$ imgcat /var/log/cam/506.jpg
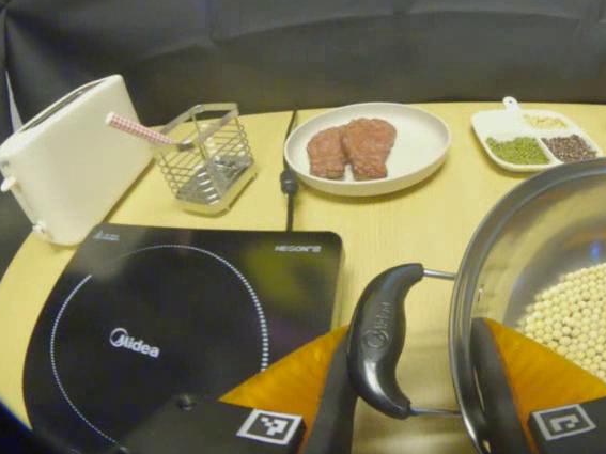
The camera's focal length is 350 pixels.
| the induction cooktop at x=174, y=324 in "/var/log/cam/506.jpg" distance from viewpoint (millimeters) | 237 |
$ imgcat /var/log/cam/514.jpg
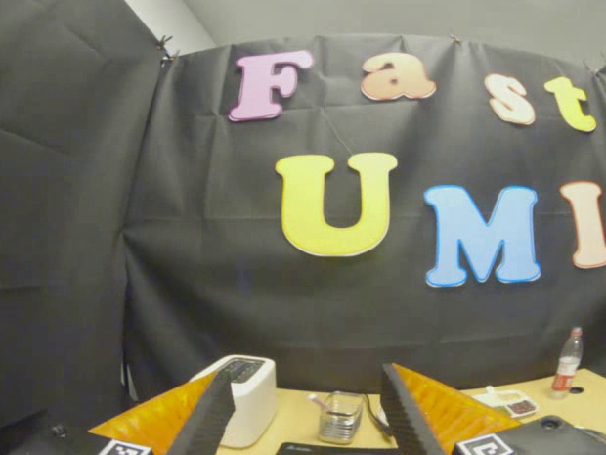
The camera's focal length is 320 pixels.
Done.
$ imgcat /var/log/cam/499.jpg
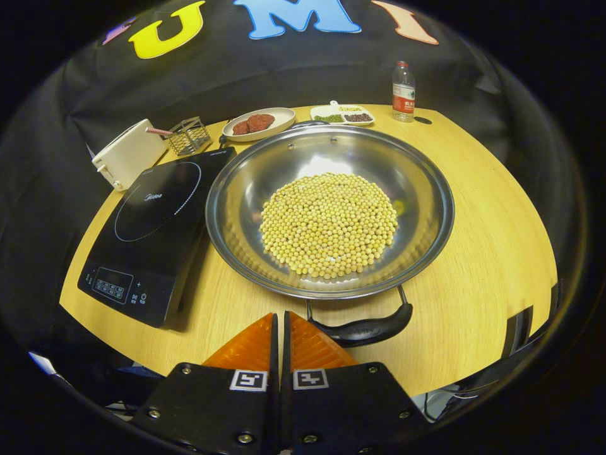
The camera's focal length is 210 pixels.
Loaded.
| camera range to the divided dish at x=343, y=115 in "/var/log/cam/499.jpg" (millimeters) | 470 |
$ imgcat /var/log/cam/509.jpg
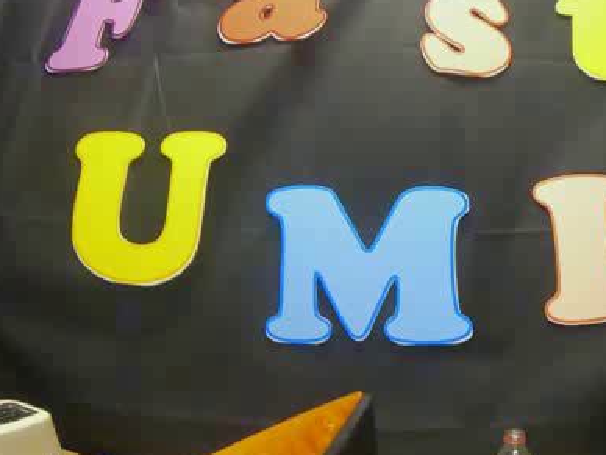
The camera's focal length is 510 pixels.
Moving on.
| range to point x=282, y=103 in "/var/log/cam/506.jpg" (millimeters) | 607 |
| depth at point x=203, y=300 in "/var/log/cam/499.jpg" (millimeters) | 208 |
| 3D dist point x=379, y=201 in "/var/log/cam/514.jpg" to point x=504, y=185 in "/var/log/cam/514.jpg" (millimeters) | 437 |
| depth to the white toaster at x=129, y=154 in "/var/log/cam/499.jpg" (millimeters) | 353 |
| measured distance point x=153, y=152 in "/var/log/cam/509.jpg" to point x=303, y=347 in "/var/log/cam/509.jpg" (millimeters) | 494 |
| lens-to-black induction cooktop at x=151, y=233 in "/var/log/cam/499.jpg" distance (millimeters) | 221 |
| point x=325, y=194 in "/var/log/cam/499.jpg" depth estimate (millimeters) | 268 |
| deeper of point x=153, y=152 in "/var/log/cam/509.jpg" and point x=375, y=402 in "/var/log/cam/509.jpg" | point x=153, y=152 in "/var/log/cam/509.jpg" |
